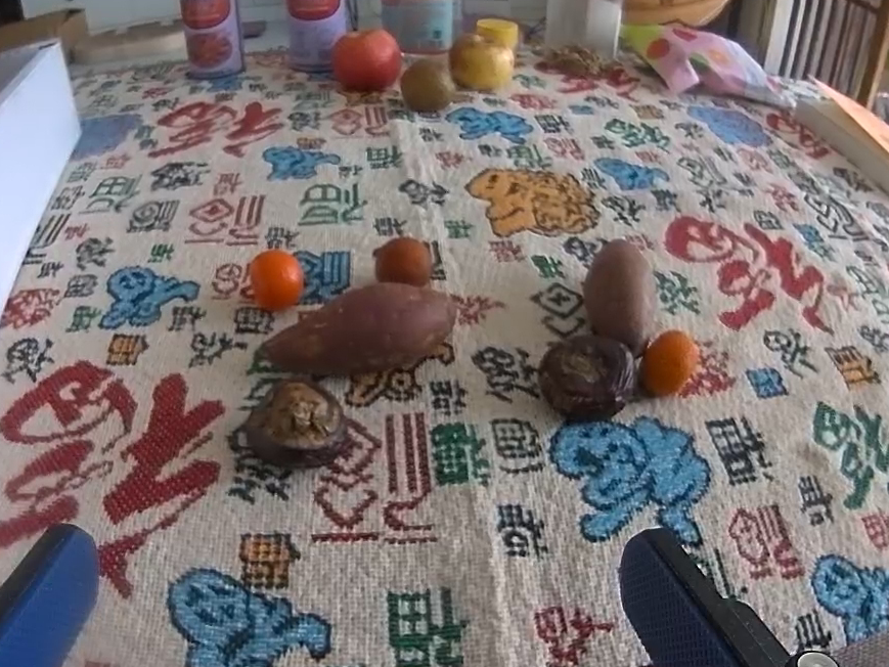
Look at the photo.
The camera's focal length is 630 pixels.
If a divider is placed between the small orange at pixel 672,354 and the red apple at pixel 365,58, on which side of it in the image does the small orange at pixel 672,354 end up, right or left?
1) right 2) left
1
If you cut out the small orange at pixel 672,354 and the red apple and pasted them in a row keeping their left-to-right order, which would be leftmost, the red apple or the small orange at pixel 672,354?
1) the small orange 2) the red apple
2
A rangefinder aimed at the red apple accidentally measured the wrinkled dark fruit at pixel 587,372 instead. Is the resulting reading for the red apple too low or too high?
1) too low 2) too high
1
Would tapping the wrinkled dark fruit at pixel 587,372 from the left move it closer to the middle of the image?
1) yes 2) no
2
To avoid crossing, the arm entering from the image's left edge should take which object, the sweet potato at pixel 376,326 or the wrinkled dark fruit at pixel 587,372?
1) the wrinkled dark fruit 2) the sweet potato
2
